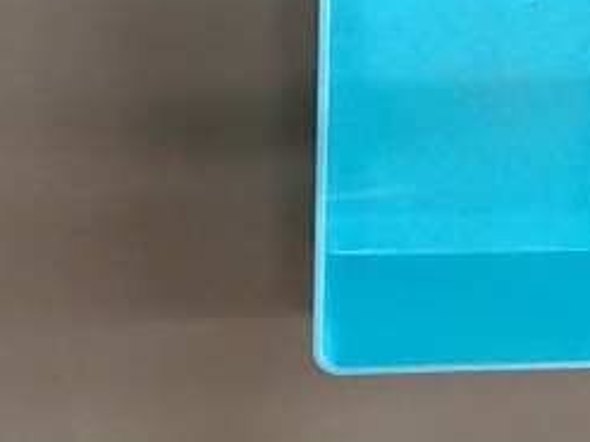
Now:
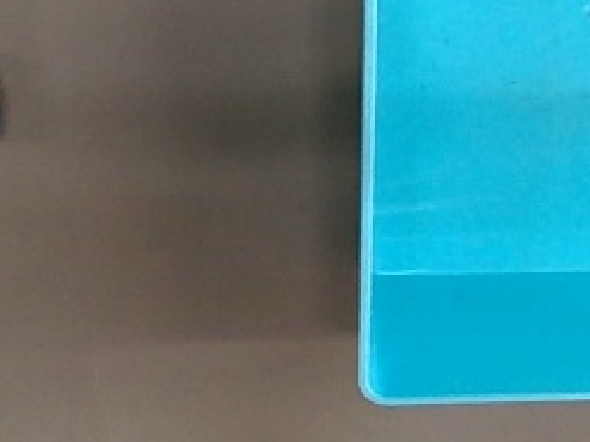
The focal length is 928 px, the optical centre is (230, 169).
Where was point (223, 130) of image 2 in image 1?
[185, 114]
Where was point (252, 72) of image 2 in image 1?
[213, 59]
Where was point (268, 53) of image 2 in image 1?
[229, 40]
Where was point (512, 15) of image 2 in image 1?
[461, 6]
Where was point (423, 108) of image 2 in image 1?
[377, 94]
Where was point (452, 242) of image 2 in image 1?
[405, 224]
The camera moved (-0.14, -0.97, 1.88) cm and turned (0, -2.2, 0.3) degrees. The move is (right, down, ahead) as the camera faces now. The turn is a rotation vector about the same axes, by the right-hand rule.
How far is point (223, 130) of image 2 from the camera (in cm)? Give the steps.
Same point in image 1: (185, 114)
Lens distortion: small
Corrected for the turn = (185, 114) rotated by (0, 2.2, -0.3) degrees = (220, 114)
Disparity in y = 114 - 130 = -16 px
Pixels from centre = 114 - 169 = -55 px
Depth = (focal length * move down - pixels from centre * move ahead) / disparity = (928 * (-0.97) - (-55) * 1.88) / (-16) = (-900.16 - (-103.4)) / (-16) = -796.76 / (-16) = 49.8 cm
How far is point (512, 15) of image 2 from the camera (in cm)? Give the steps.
Same point in image 1: (461, 6)
Lens distortion: small
Corrected for the turn = (461, 6) rotated by (0, 2.2, -0.3) degrees = (498, 3)
Disparity in x = 498 - 512 = -14 px
Pixels from centre = 498 - 230 = 268 px
Depth = (focal length * move right - pixels from centre * move ahead) / disparity = (928 * (-0.14) - 268 * 1.88) / (-14) = (-129.92 - 503.84) / (-14) = -633.76 / (-14) = 45.3 cm
